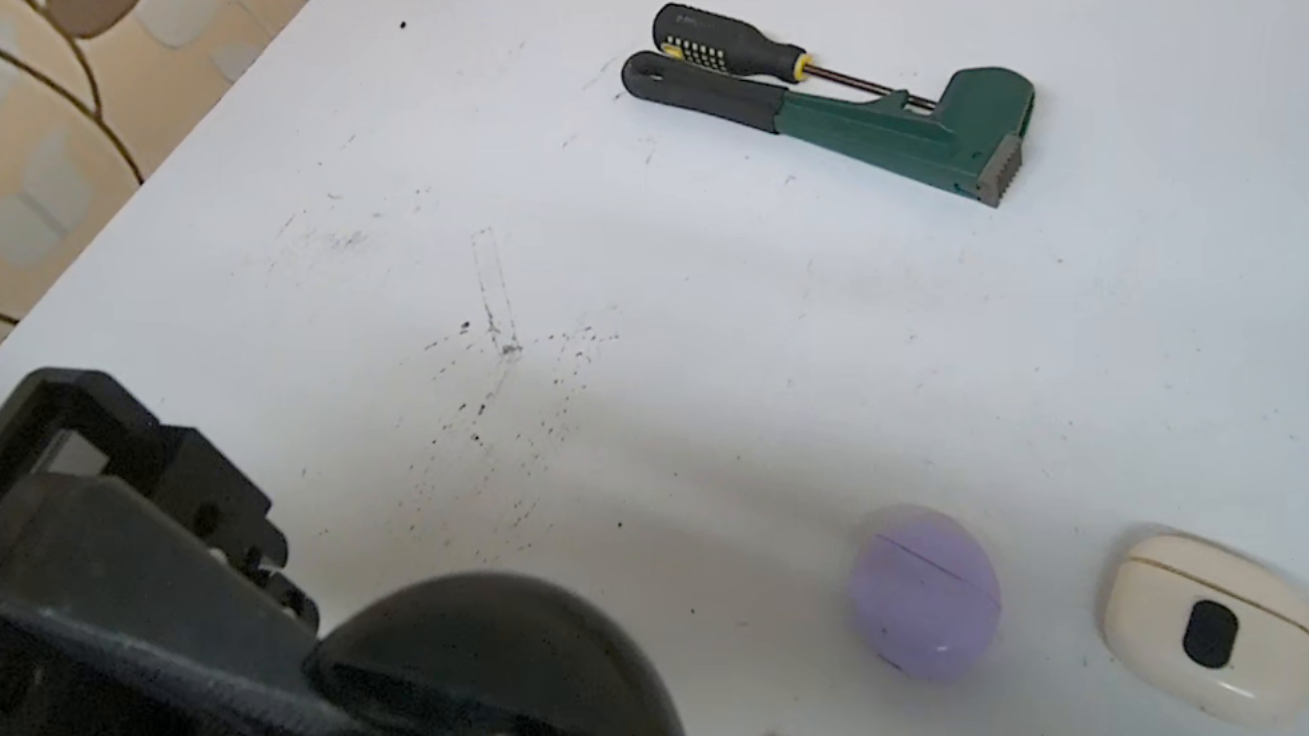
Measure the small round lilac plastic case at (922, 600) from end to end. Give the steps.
Actual span ≈ 5.4 cm
Edges: (900, 670), (950, 518)
Span in the image = √((950 - 900)² + (670 - 518)²) = 160 px
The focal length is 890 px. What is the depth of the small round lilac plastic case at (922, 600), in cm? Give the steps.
Distance from the camera = focal length × actual span / span in the image = 890 × 5.4 / 160 = 30.0 cm
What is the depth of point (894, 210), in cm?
41.9
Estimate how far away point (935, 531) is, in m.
0.327
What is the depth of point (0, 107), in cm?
59.5
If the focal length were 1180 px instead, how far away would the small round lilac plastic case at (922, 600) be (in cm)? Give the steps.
Distance from the camera = focal length × actual span / span in the image = 1180 × 5.4 / 160 = 39.8 cm
